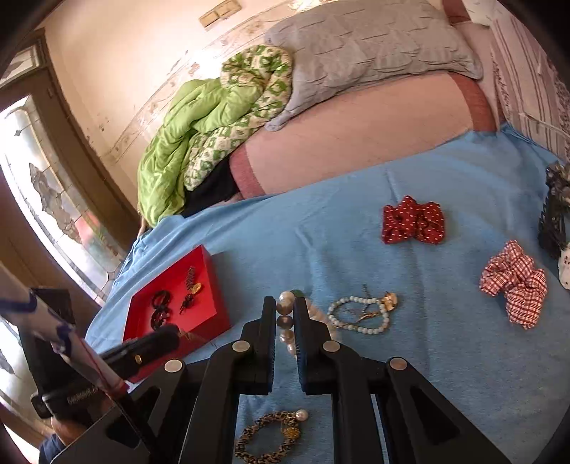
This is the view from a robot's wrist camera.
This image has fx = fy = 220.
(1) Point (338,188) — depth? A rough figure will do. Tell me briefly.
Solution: About 17 inches.
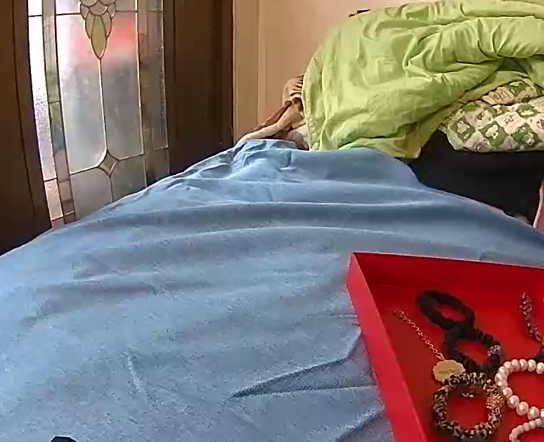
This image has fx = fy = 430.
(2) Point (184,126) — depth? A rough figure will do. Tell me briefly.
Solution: About 45 inches.
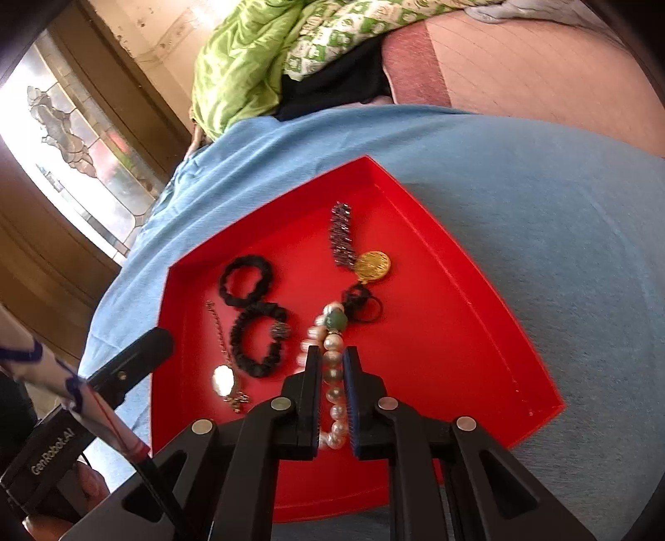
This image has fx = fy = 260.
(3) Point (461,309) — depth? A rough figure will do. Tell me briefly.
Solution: About 5 inches.
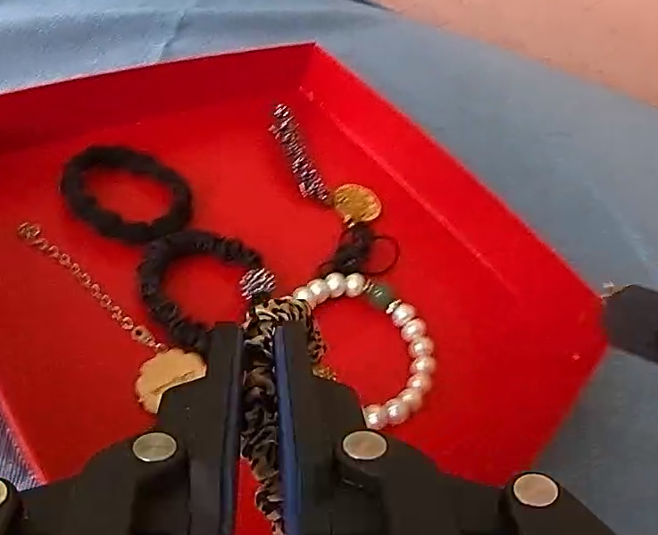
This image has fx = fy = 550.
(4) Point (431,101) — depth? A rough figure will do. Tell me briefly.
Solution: About 15 inches.
